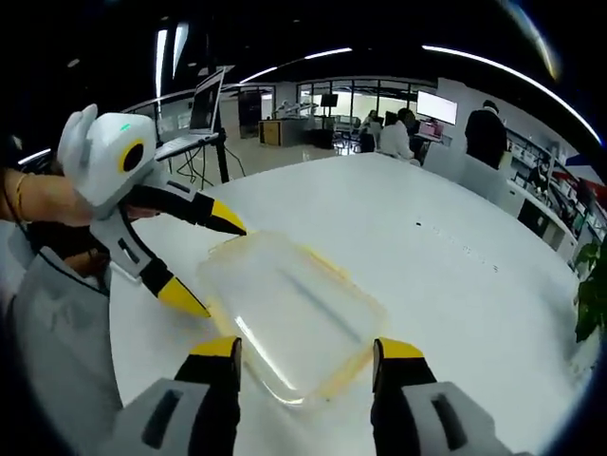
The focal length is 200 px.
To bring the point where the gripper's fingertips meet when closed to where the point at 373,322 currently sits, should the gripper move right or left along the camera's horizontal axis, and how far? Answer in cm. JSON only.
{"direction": "right", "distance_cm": 6.6}

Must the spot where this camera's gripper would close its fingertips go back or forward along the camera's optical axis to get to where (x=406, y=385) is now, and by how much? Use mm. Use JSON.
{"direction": "back", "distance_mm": 71}

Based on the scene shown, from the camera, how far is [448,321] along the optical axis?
0.197 m

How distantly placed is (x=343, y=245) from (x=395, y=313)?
141 mm

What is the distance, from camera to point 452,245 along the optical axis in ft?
1.077

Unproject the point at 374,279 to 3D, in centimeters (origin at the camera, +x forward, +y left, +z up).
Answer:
(26.2, -9.7, -5.1)

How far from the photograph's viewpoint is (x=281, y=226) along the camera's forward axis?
1.194 feet

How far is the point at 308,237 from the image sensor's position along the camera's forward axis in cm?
33.6

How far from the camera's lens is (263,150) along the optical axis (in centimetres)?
390.1

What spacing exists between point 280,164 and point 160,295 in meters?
3.126

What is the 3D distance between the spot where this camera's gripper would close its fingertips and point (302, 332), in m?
0.073

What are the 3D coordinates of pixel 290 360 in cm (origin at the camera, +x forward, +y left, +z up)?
(16.5, 1.3, -11.0)

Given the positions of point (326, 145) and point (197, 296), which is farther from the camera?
point (326, 145)

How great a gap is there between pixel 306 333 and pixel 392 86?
18.837ft

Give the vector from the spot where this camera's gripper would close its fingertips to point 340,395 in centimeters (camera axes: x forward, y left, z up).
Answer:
(1.6, -2.3, -8.6)

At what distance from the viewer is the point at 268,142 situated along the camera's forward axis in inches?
166.64

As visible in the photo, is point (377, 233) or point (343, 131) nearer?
point (377, 233)

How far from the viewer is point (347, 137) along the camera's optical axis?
4235 millimetres

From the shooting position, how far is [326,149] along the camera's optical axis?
403.7 cm

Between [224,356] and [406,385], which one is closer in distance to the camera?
[406,385]

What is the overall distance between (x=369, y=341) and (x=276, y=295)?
11.5cm

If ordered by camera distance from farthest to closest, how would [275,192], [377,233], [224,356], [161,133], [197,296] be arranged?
[161,133]
[275,192]
[377,233]
[197,296]
[224,356]

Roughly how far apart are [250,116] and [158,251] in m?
5.820

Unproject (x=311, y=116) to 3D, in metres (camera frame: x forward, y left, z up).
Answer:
(4.170, -0.184, 3.084)

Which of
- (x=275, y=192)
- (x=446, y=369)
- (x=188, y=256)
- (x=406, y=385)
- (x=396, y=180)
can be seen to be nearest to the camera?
(x=406, y=385)

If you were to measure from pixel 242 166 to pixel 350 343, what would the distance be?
3.171 meters

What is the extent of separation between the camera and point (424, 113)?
1852 millimetres
